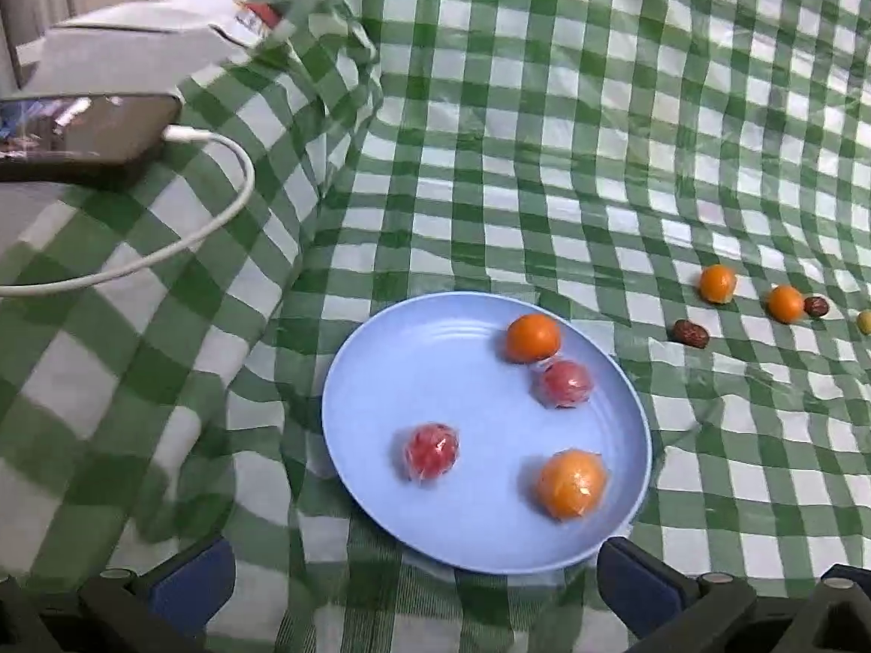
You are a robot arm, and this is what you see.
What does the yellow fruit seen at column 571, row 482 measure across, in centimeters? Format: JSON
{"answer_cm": 4.1}
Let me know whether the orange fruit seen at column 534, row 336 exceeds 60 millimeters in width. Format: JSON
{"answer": false}
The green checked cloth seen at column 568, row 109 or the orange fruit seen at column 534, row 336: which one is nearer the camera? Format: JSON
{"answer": "orange fruit"}
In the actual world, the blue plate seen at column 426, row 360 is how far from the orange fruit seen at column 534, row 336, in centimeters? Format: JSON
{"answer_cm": 7.2}
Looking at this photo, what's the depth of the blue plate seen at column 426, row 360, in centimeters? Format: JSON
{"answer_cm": 36.0}
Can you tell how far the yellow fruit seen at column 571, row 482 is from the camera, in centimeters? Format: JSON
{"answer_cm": 29.3}
